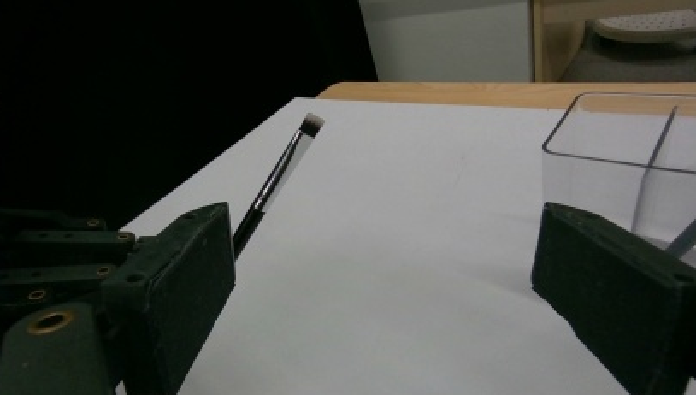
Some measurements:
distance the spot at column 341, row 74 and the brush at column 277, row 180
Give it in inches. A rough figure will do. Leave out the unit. 60
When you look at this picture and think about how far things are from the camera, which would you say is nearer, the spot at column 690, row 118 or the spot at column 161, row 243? spot at column 161, row 243
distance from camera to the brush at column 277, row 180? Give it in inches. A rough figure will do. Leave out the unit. 6
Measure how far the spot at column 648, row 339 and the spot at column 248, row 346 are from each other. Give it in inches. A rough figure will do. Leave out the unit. 10
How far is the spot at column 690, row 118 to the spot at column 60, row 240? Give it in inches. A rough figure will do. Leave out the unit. 12
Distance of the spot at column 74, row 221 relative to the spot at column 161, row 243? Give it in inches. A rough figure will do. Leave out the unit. 6
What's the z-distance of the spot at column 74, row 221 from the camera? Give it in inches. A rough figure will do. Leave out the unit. 7
